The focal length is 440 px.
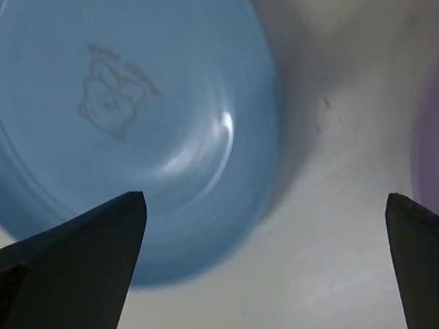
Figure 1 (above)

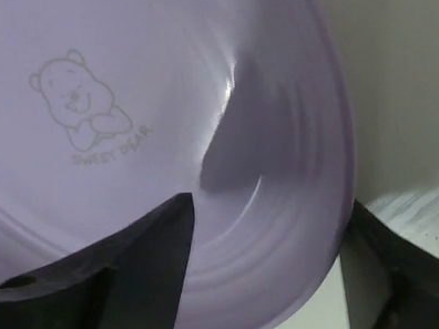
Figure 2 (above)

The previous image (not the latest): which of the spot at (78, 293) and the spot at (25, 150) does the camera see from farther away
spot at (25, 150)
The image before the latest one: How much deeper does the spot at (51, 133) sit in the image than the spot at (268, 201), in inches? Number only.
1.5
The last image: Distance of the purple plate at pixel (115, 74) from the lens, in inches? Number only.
5.8
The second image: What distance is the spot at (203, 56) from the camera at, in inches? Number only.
5.1
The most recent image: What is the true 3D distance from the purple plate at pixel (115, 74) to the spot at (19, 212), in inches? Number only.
3.7
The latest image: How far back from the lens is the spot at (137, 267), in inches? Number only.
3.8
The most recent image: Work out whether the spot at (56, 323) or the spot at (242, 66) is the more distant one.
spot at (242, 66)
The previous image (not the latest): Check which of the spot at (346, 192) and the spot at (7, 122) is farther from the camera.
spot at (7, 122)
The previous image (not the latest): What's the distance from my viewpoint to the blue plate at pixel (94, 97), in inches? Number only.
9.6
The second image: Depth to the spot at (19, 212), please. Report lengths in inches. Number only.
8.1
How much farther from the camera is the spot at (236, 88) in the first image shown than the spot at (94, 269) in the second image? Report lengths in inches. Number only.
4.9
